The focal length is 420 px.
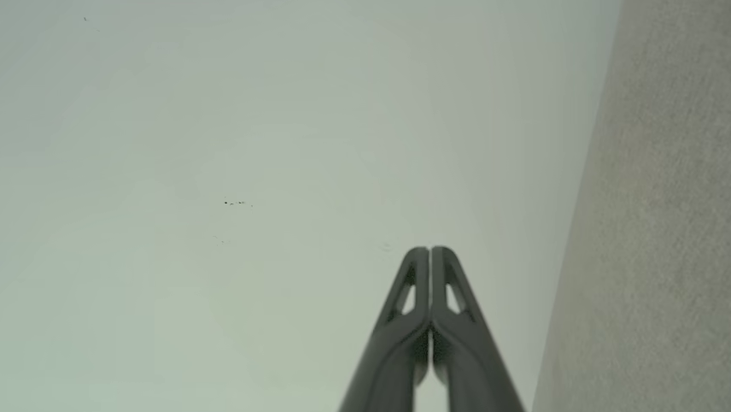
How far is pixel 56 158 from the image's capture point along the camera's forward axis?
2.155 ft

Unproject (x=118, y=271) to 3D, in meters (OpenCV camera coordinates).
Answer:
(-0.403, 0.109, 0.730)

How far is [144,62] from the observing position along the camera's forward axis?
0.591 meters

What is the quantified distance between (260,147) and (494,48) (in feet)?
1.122

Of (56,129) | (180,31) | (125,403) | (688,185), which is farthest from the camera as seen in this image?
(125,403)

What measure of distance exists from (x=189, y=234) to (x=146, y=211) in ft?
0.224

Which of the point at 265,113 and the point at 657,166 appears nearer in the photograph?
the point at 657,166

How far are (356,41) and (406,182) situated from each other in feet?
0.644

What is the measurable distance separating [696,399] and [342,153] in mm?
500

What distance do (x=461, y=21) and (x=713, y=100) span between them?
387mm

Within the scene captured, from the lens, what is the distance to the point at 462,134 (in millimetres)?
567

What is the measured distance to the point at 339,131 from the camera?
0.590m

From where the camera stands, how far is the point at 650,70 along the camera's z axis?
220 mm

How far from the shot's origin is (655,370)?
204 millimetres

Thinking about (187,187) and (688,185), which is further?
(187,187)

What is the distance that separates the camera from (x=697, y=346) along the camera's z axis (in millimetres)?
171

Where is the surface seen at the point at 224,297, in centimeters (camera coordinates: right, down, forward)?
(-23.8, 15.7, 73.3)

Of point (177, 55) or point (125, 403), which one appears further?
point (125, 403)

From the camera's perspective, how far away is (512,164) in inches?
22.27

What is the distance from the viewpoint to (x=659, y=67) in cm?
21.0

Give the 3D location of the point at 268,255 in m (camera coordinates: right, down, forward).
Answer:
(-0.152, 0.079, 0.684)

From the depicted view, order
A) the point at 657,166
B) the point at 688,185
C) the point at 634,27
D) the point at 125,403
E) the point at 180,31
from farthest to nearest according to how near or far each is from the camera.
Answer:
the point at 125,403 → the point at 180,31 → the point at 634,27 → the point at 657,166 → the point at 688,185

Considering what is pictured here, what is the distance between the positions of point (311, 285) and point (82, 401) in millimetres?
585
